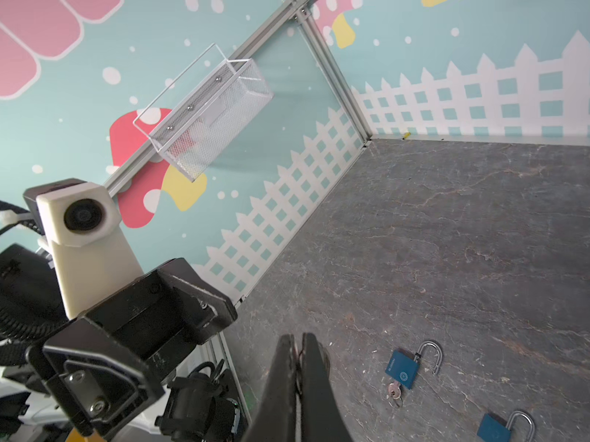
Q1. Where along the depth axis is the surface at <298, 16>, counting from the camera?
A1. 63.5 centimeters

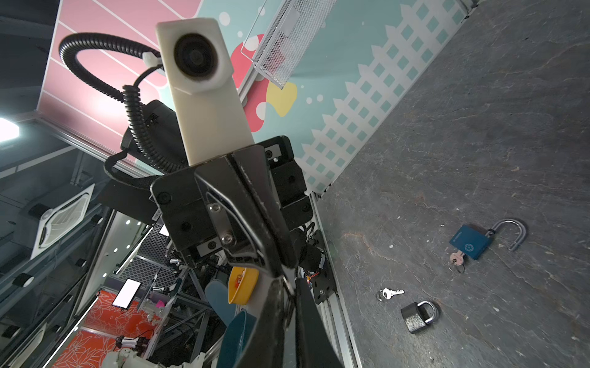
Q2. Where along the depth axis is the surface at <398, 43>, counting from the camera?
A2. 64.6 centimeters

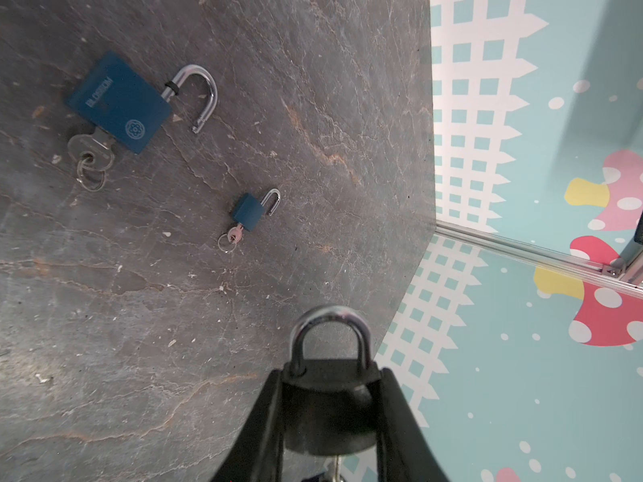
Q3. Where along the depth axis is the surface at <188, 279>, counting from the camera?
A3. 22.3 centimeters

